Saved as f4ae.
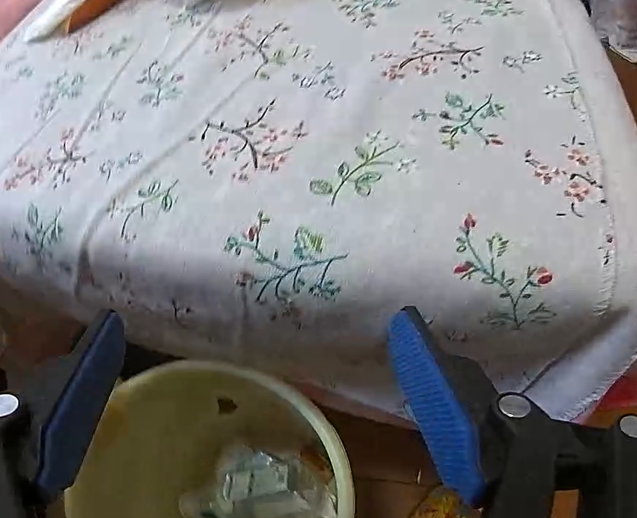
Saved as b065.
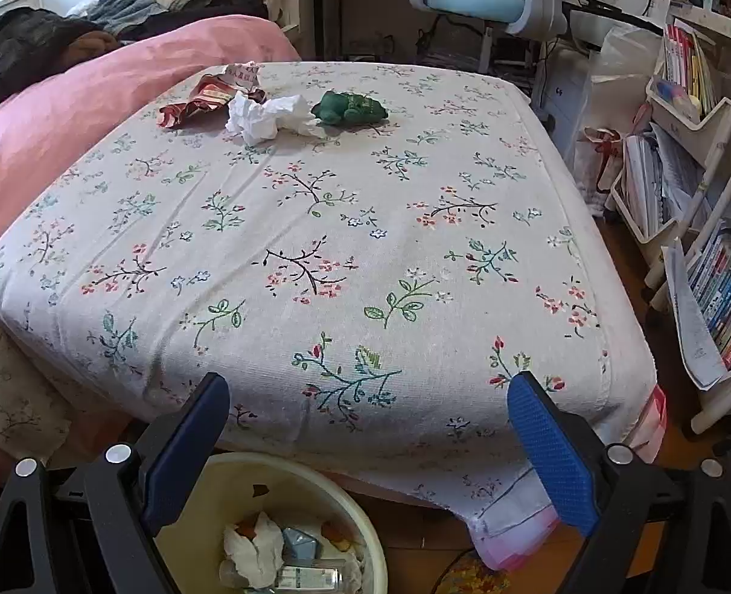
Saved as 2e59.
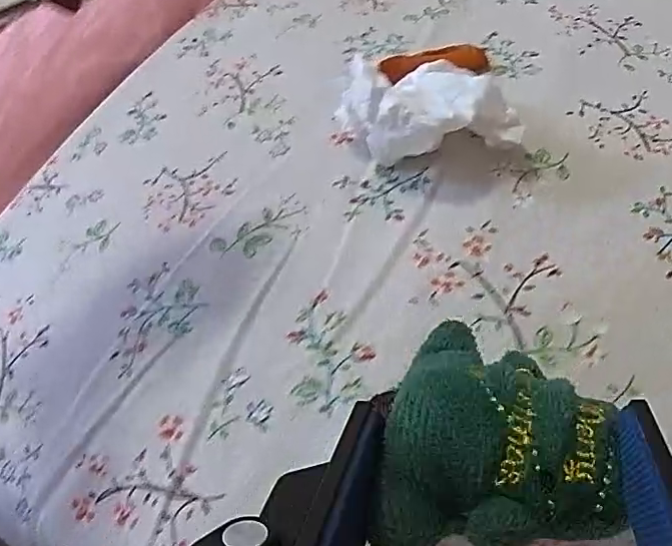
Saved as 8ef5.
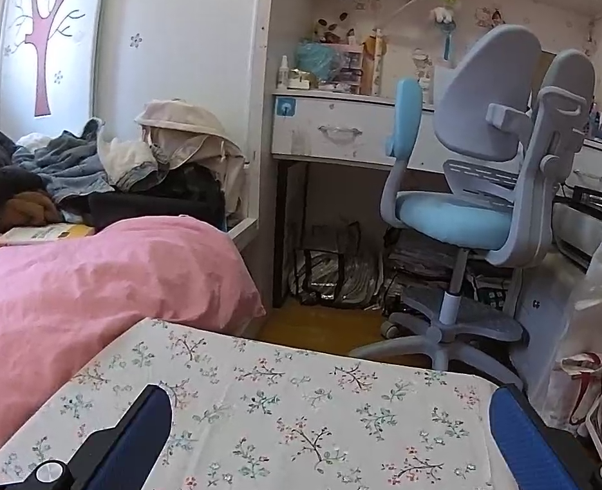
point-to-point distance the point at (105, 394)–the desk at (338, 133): 96.0 centimetres.
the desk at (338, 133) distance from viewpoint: 113.9 centimetres.
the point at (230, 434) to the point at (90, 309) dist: 28.3 centimetres.
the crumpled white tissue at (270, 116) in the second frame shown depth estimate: 25.7 centimetres.
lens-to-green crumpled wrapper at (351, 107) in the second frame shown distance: 30.4 centimetres.
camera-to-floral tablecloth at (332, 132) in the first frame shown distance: 19.3 centimetres.
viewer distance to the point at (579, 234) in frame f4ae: 14.6 centimetres.
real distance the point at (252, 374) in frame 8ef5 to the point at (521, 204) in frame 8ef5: 58.4 centimetres.
